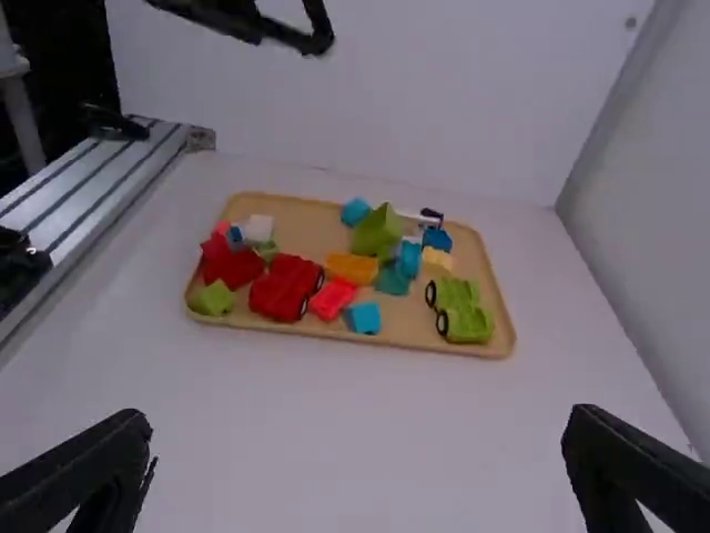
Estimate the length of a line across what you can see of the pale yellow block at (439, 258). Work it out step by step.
Real size ≈ 4.4 cm
Edge pixels: (421, 256), (453, 261)
Size in the image = √((453 − 421)² + (261 − 256)²) = 32 px
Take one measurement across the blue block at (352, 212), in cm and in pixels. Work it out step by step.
Real size ≈ 4.2 cm
Edge pixels: (343, 222), (364, 201)
Size in the image = √((364 − 343)² + (222 − 201)²) = 30 px
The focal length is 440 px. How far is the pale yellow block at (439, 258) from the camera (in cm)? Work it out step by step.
Distance from the camera = focal length × real size ÷ size in the image = 440 × 4.4 ÷ 32 = 60.5 cm
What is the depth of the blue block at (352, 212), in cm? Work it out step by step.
Distance from the camera = focal length × real size ÷ size in the image = 440 × 4.2 ÷ 30 = 61.6 cm
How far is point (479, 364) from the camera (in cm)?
47.7
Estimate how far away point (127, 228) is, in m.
0.56
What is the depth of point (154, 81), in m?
0.70
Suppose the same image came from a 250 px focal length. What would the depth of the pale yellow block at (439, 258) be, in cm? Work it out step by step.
Distance from the camera = focal length × real size ÷ size in the image = 250 × 4.4 ÷ 32 = 34.4 cm
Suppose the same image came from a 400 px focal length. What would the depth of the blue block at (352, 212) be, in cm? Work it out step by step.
Distance from the camera = focal length × real size ÷ size in the image = 400 × 4.2 ÷ 30 = 56.0 cm
